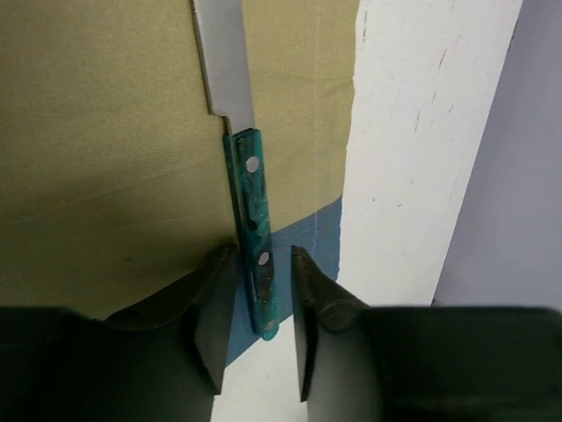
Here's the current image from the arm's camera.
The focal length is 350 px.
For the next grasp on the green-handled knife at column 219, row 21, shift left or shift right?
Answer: Looks like left.
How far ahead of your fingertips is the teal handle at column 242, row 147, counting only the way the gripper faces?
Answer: Close to 0.016 meters.
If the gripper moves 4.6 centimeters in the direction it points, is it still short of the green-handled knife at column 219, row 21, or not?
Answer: no
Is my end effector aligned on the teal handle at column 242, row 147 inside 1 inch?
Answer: no
